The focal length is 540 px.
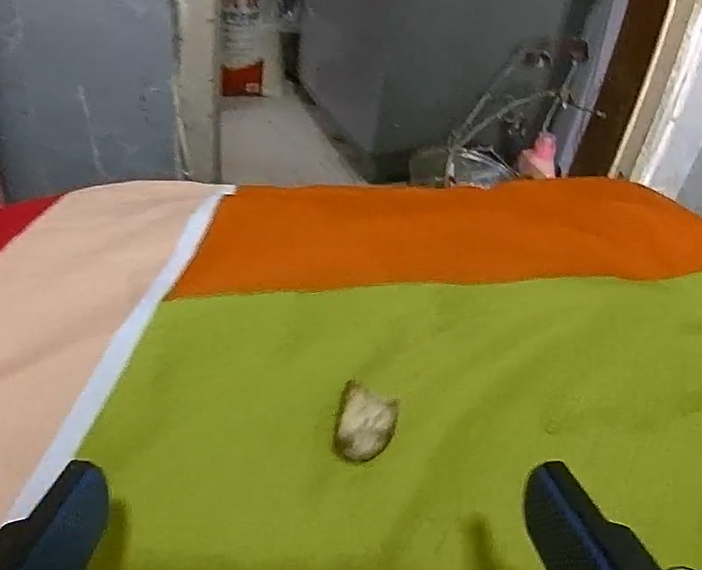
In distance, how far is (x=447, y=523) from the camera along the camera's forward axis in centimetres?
13.5

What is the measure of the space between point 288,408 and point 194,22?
483 millimetres

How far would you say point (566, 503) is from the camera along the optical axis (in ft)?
0.298

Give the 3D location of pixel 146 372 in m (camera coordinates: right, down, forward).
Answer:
(-0.059, 0.025, 0.147)

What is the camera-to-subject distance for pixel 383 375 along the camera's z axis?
16.5 cm

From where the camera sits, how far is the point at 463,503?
14.0 centimetres

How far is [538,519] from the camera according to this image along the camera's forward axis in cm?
10.0

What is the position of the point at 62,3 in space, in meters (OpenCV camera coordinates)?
(-0.274, -0.281, 0.417)

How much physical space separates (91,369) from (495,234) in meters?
0.169

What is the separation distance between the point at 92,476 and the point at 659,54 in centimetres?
92.7

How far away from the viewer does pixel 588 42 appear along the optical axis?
3.153 ft

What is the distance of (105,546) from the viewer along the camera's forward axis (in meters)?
0.111

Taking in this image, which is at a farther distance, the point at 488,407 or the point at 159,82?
the point at 159,82

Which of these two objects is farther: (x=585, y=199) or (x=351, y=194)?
(x=585, y=199)

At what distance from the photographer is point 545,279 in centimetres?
20.8

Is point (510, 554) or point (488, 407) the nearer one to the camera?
point (510, 554)

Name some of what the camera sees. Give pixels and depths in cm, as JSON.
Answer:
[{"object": "bedspread", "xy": [484, 358], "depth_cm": 17.5}]

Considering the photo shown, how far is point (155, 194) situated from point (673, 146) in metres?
0.889
